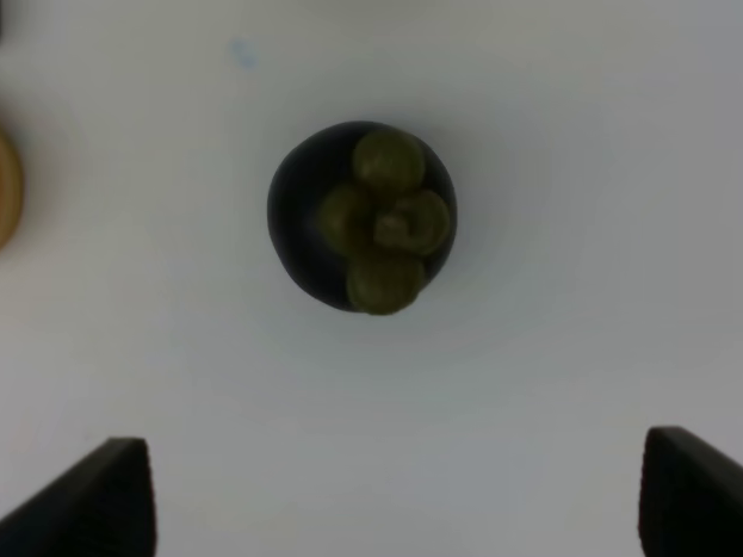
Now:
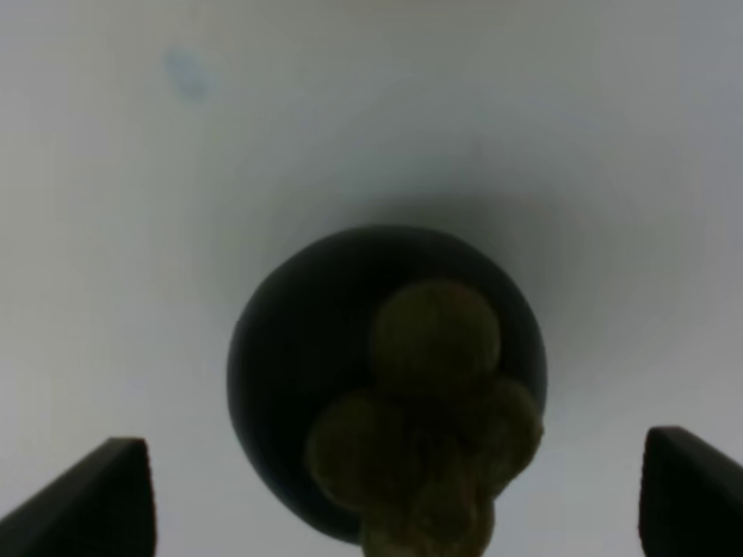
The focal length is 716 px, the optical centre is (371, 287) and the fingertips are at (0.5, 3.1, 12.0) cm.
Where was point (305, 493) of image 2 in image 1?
[307, 256]
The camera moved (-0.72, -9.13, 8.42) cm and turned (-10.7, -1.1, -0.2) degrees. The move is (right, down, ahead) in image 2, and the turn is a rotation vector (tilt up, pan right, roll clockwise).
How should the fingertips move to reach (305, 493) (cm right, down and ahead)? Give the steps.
In image 1: (307, 256)
Lens distortion: small
With the camera's turn undone = (307, 256) rotated by (10.7, 1.1, 0.2) degrees = (320, 119)
Parallax in y = 119 - 493 = -374 px
Pixels from centre = 119 - 287 = -168 px
Depth = (focal length × move down - pixels from centre × move ahead) / parallax = (716 × (-9.13) - (-168) × 8.42) / (-374) = (-6537.08 - (-1414.56)) / (-374) = -5122.52 / (-374) = 13.7 cm
Right of the camera = (x - centre x) × depth / focal length = (305 - 371) × 13.7 / 716 = -1.3 cm
Down from the camera = (y - centre y) × depth / focal length = (493 - 287) × 13.7 / 716 = 3.9 cm
From the fingertips = (right, down, depth) - fingertips = (-1.3, 3.9, 13.7) - (0.5, 3.1, 12.0) = (-1.8, 0.8, 1.7) cm
Between the fingers? maybe
